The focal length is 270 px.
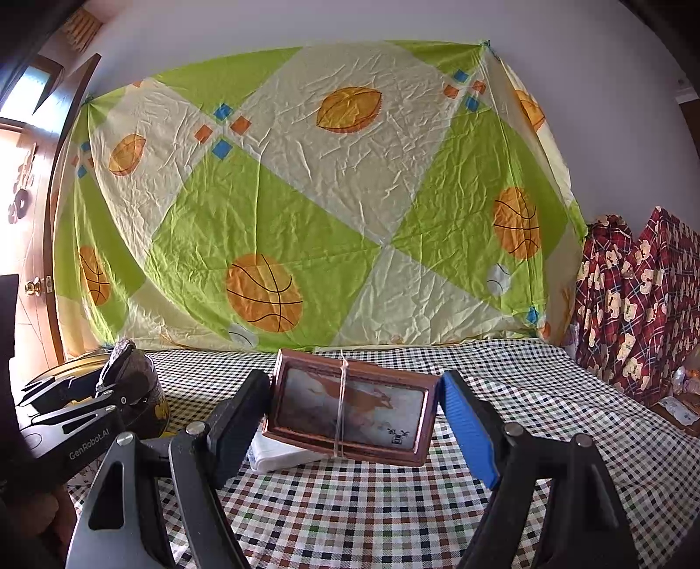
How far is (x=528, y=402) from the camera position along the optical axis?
11.48 inches

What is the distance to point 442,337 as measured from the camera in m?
0.530

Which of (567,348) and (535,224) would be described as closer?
(535,224)

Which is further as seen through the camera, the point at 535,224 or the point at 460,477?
the point at 535,224

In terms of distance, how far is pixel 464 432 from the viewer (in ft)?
0.272

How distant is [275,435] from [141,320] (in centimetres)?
62.7

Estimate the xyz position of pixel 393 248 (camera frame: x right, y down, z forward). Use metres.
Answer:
(0.077, -0.100, 0.498)

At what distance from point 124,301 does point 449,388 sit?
71.9 centimetres

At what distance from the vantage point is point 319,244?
0.490m

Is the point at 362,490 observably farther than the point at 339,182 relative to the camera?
No

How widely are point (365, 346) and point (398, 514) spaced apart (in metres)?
0.388

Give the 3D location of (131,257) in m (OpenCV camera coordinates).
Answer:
(-0.534, -0.107, 0.479)

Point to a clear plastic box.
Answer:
[279, 456]

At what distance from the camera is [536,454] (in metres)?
0.055

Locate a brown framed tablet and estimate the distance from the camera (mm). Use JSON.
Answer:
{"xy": [351, 411], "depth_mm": 104}

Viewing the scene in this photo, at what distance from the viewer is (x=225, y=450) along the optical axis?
66mm

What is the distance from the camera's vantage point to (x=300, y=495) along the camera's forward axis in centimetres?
18.4

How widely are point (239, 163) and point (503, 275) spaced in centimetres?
59.4

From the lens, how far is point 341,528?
0.148 metres
